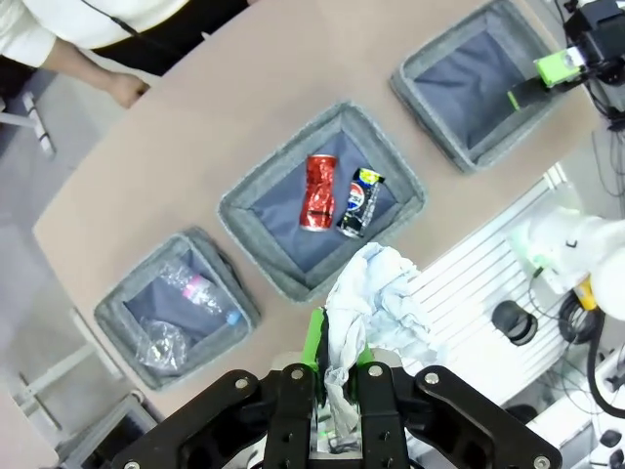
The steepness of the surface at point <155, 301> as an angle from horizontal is 1°.
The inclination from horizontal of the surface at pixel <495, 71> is 1°.
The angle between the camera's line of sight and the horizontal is 81°.
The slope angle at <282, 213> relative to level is 1°.
